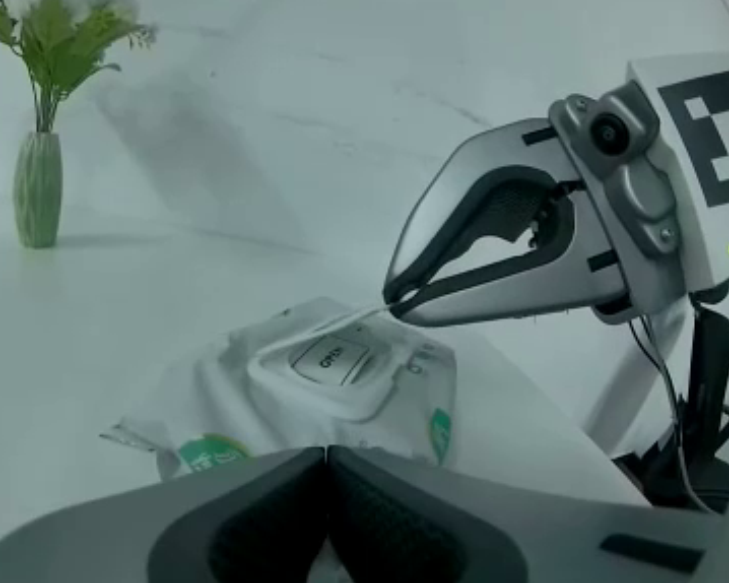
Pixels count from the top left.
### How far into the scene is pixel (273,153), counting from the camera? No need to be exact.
Approx. 0.46 m

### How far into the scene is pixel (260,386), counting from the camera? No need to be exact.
Approx. 0.13 m

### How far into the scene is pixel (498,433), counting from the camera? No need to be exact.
Approx. 0.22 m

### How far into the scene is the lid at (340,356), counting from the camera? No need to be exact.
Approx. 0.16 m

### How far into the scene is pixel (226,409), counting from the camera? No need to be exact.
Approx. 0.12 m

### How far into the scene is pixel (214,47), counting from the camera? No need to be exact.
Approx. 0.37 m

